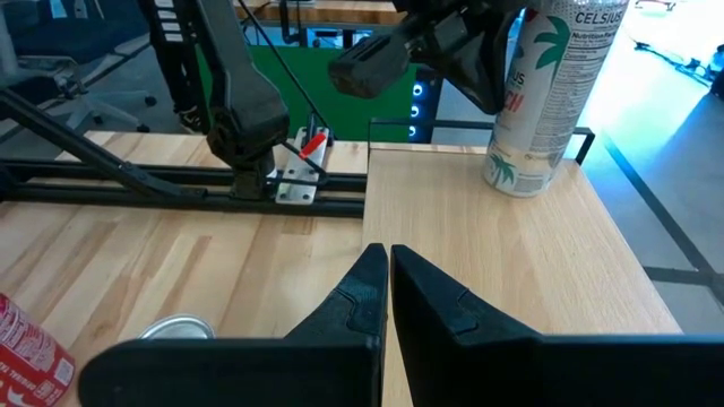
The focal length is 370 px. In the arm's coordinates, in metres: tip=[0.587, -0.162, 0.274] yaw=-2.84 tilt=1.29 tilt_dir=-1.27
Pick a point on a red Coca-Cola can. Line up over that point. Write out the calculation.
Red Coca-Cola can: at (36, 362)
Where the gripper would land: below the image
Error right in the image ≈ -0.264 m
Error up in the image ≈ 0.079 m
Image right, in the arm's axes = (cos(yaw), sin(yaw)) = (cos(-2.84), sin(-2.84)) = (-0.955, -0.297)
Image up, in the arm's axes = (-sin(yaw), cos(yaw)) = (0.297, -0.955)
Move = error right · image right + error up · image up = -0.264 · (-0.955, -0.297) + 0.079 · (0.297, -0.955) = (0.276, 0.003) m
Goal = tip + move = (0.587, -0.162) + (0.276, 0.003) = (0.863, -0.159) m
Distance to move = √(0.276² + 0.003²) = 0.276 m
Lined up before moving (within 0.02 m)? 0.276 ≥ 0.02, so no
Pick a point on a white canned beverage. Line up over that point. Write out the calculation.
White canned beverage: at (569, 28)
Where the gripper would land: below the image
Error right in the image ≈ 0.112 m
Error up in the image ≈ 0.160 m
Image right, in the arm's axes = (cos(yaw), sin(yaw)) = (cos(-2.84), sin(-2.84)) = (-0.955, -0.297)
Image up, in the arm's axes = (-sin(yaw), cos(yaw)) = (0.297, -0.955)
Move = error right · image right + error up · image up = 0.112 · (-0.955, -0.297) + 0.160 · (0.297, -0.955) = (-0.059, -0.186) m
Goal = tip + move = (0.587, -0.162) + (-0.059, -0.186) = (0.528, -0.348) m
Distance to move = √((-0.059)² + (-0.186)²) = 0.195 m
Lined up before moving (within 0.02 m)? 0.195 ≥ 0.02, so no
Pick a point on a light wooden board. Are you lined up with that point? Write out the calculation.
Light wooden board: at (536, 250)
Where the gripper would land: below the image
Error right in the image ≈ 0.119 m
Error up in the image ≈ 0.115 m
Image right, in the arm's axes = (cos(yaw), sin(yaw)) = (cos(-2.84), sin(-2.84)) = (-0.955, -0.297)
Image up, in the arm's axes = (-sin(yaw), cos(yaw)) = (0.297, -0.955)
Move = error right · image right + error up · image up = 0.119 · (-0.955, -0.297) + 0.115 · (0.297, -0.955) = (-0.079, -0.145) m
Goal = tip + move = (0.587, -0.162) + (-0.079, -0.145) = (0.508, -0.307) m
Distance to move = √((-0.079)² + (-0.145)²) = 0.165 m
Lined up (within 0.02 m)? 0.165 ≥ 0.02, so no
